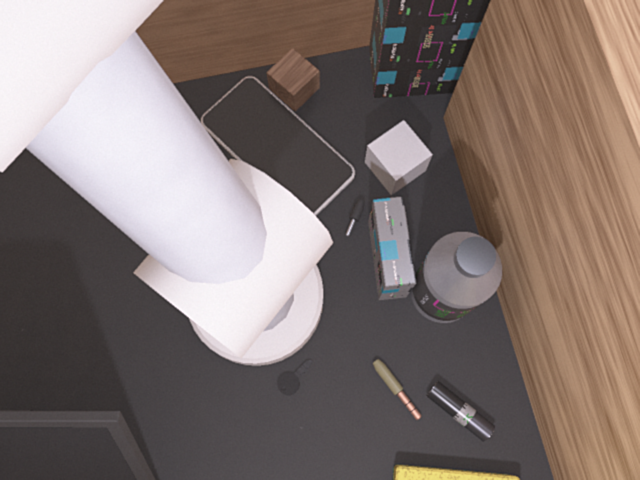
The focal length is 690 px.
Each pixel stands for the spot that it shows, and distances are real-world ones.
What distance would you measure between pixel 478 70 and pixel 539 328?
22.2cm

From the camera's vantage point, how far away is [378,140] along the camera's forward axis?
66.0 cm

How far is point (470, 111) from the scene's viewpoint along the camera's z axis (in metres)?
0.620

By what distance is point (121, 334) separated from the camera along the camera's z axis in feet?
2.159

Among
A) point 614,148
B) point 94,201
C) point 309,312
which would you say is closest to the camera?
point 94,201

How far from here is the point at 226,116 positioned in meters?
0.705

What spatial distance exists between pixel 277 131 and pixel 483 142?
0.698 ft

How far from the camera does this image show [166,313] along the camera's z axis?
663mm

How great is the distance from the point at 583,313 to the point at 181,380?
367 millimetres

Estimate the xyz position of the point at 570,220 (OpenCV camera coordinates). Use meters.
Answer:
(0.169, -0.013, 0.462)

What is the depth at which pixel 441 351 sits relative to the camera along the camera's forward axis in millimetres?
653

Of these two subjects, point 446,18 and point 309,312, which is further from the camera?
point 309,312

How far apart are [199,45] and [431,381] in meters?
0.768

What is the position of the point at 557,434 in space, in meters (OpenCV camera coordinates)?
(0.203, 0.167, 0.587)

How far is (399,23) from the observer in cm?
58.3

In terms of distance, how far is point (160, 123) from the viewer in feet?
1.069

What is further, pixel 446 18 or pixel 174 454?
pixel 174 454
